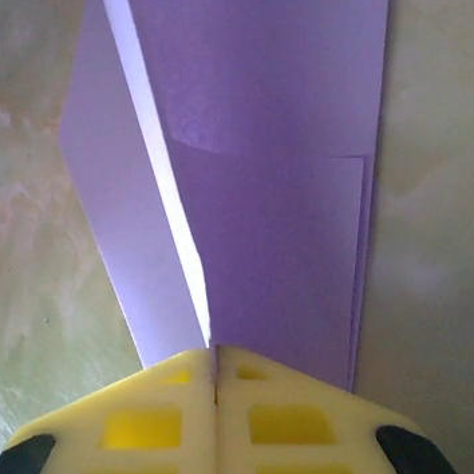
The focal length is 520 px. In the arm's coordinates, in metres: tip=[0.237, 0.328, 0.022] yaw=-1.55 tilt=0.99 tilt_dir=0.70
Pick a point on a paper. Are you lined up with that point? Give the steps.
Paper: pixel (281, 47)
Where the gripper would land, going straight down: (249, 367)
Error right in the image ≈ 0.015 m
Error up in the image ≈ 0.061 m
Image right, in the arm's axes = (cos(yaw), sin(yaw)) = (cos(-1.55), sin(-1.55)) = (0.021, -1.000)
Image up, in the arm's axes = (-sin(yaw), cos(yaw)) = (1.000, 0.021)
Move = error right × image right + error up × image up = 0.015 × (0.021, -1.000) + 0.061 × (1.000, 0.021) = (0.061, -0.014) m
Target = tip + move = (0.237, 0.328) + (0.061, -0.014) = (0.298, 0.314) m
Distance to move = √(0.061² + (-0.014)²) = 0.063 m
Lined up (within 0.02 m)? 0.063 ≥ 0.02, so no
